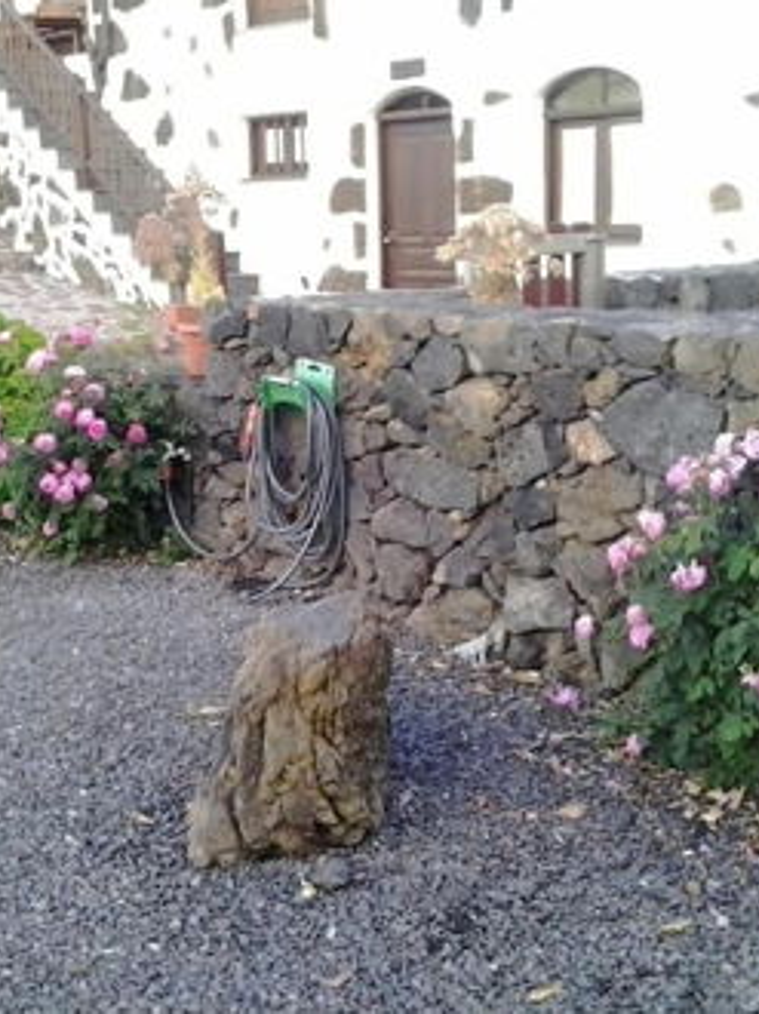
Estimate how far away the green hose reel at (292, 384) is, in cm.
519.5
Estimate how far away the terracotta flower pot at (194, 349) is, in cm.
596.3
